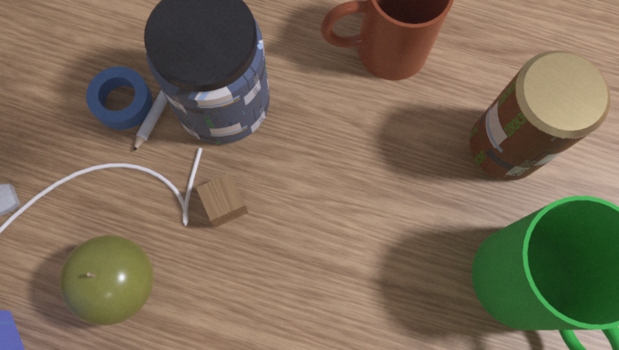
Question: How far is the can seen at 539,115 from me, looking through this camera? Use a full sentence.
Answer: Looking through the camera, the can seen at 539,115 is about 391 mm away.

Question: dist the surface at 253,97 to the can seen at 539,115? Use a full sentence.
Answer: distance from the surface at 253,97 to the can seen at 539,115 is roughly 208 mm

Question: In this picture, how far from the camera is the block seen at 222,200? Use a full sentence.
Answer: From the viewpoint of this photo, the block seen at 222,200 is 465 mm away.

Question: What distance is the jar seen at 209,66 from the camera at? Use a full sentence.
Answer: The distance from the camera to the jar seen at 209,66 is 394 mm.

